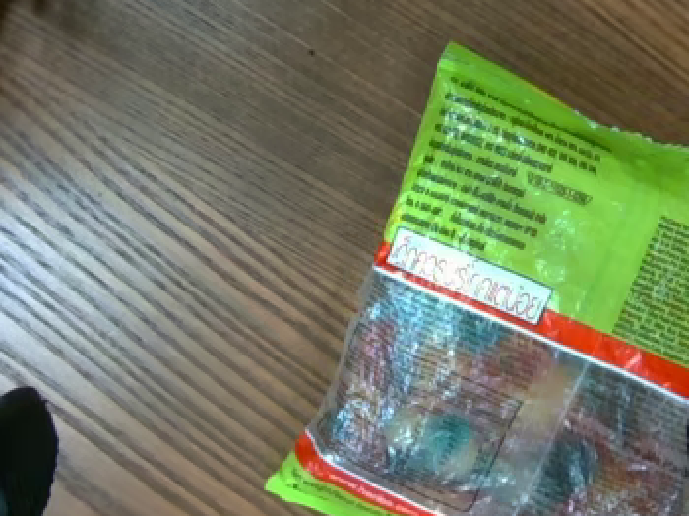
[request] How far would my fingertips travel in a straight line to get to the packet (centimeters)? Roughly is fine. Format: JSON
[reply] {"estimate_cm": 12}
